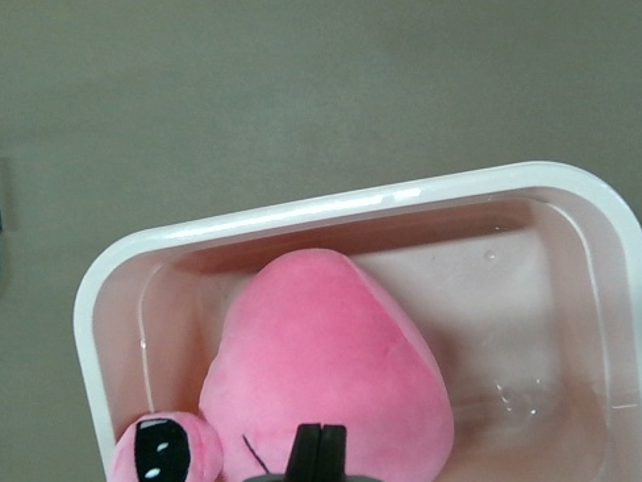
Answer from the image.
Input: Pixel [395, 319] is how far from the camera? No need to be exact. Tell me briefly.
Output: The camera is separated from pixel [395, 319] by 321 mm.
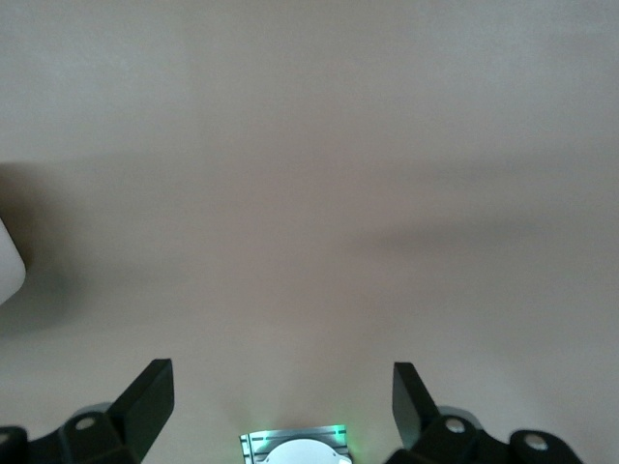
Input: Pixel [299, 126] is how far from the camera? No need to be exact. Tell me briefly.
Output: The camera is separated from pixel [299, 126] by 503 mm.
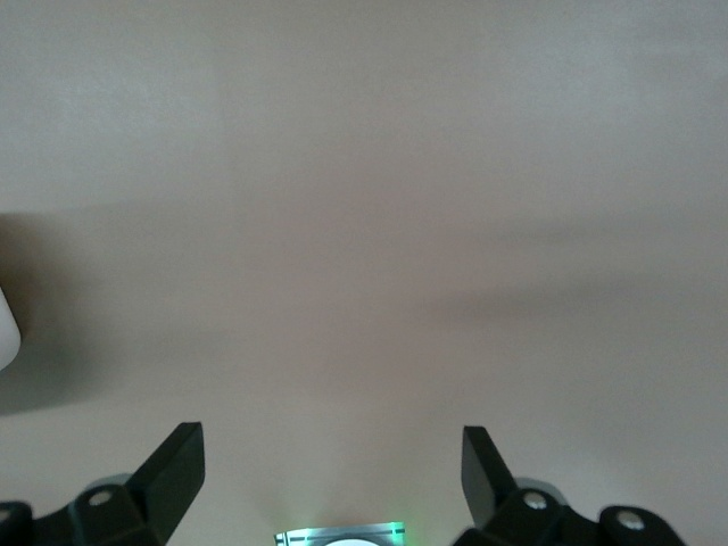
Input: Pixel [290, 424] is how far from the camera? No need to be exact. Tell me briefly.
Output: The camera is separated from pixel [290, 424] by 607 mm.
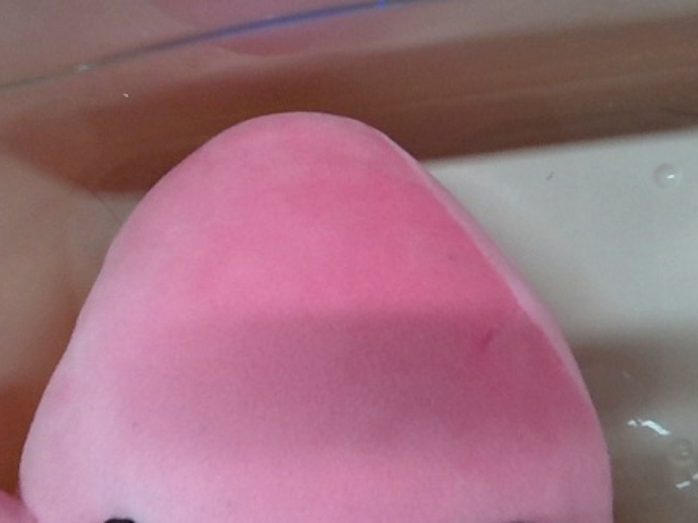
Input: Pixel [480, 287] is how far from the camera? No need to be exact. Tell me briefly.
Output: The camera is separated from pixel [480, 287] by 156 mm.
